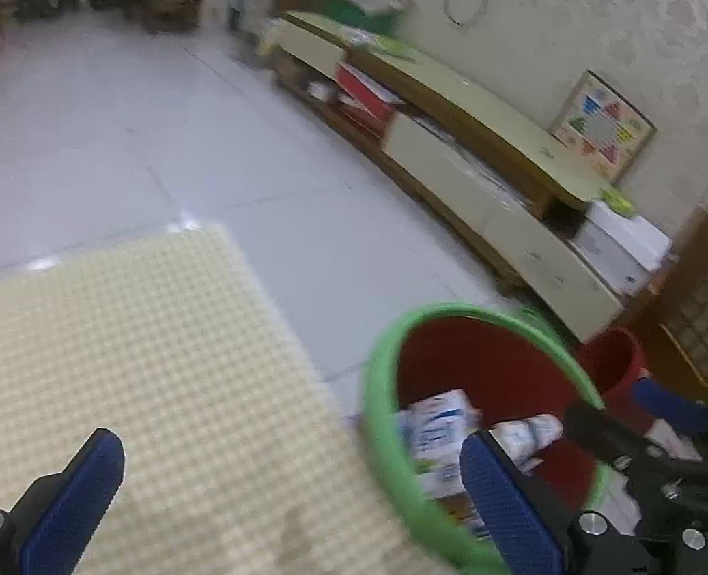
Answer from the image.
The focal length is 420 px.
is pixel (135, 5) more distant from the lens than pixel (301, 200)
yes
Are the camera and pixel (429, 453) separated by more than 0.17m?
yes
How far into the scene is pixel (404, 134), counting from the camera? Answer in m. Just the number.
1.37
